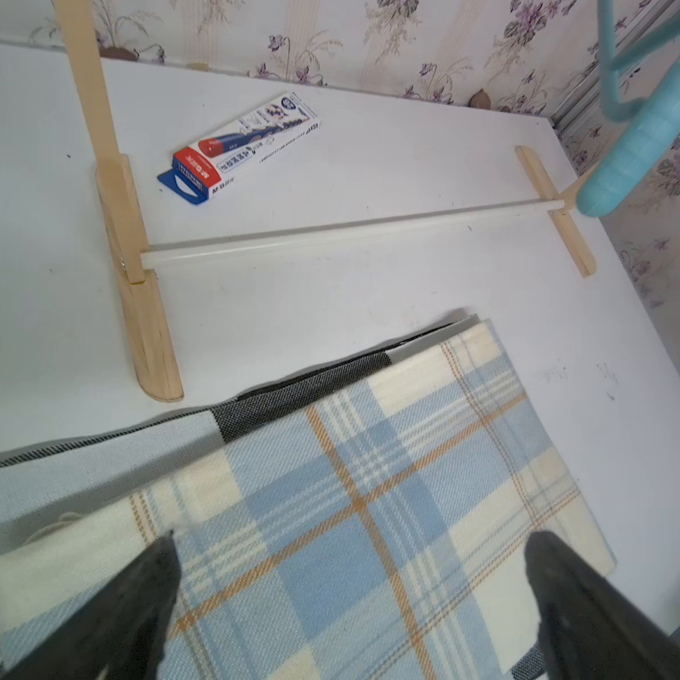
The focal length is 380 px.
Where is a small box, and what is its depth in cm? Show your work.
Location: (207, 164)
Edge pixels: (224, 125), (249, 167)
Apparent size = sqrt((249 - 224)**2 + (167 - 125)**2) = 49 px
Actual size ~ 5.2 cm
Depth = focal length * actual size / apparent size = 380 * 5.2 / 49 = 40.3 cm
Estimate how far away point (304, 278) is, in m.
0.39
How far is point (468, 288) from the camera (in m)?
0.48
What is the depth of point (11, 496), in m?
0.24
